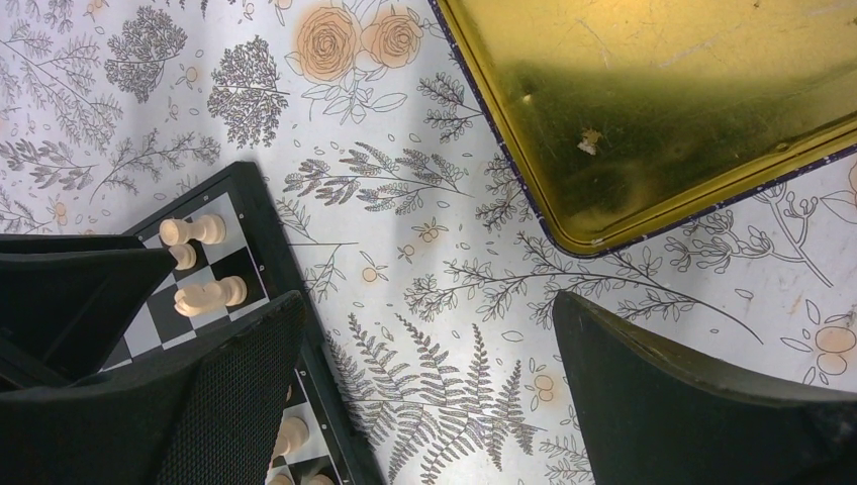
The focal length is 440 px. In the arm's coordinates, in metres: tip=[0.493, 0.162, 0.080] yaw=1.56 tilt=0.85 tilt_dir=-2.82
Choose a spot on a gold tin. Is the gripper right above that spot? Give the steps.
Gold tin: at (658, 110)
Where the gripper would land: (483, 272)
Error right in the picture: about 0.076 m
Error up in the picture: about 0.072 m
Picture right, in the arm's axes = (cos(yaw), sin(yaw)) = (cos(1.56), sin(1.56)) = (0.011, 1.000)
Picture up, in the arm's axes = (-sin(yaw), cos(yaw)) = (-1.000, 0.011)
Move = error right * picture right + error up * picture up = 0.076 * (0.011, 1.000) + 0.072 * (-1.000, 0.011) = (-0.071, 0.077) m
Goal = tip + move = (0.493, 0.162) + (-0.071, 0.077) = (0.422, 0.239) m
Distance to move = sqrt((-0.071)^2 + 0.077^2) = 0.105 m
Lined up (within 0.02 m)? 0.105 >= 0.02, so no
